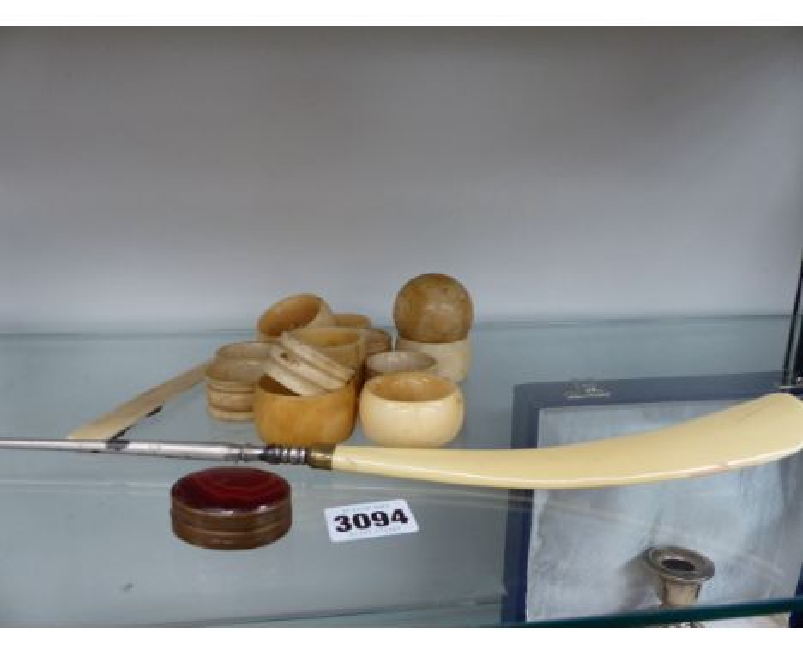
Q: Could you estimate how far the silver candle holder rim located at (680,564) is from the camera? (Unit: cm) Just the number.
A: 48.6
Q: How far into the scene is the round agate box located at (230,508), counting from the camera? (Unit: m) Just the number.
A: 0.487
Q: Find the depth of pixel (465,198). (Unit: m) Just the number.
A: 0.723
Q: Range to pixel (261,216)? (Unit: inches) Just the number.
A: 28.2
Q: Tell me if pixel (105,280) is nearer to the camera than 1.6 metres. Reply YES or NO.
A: YES
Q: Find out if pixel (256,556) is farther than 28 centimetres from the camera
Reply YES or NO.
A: YES
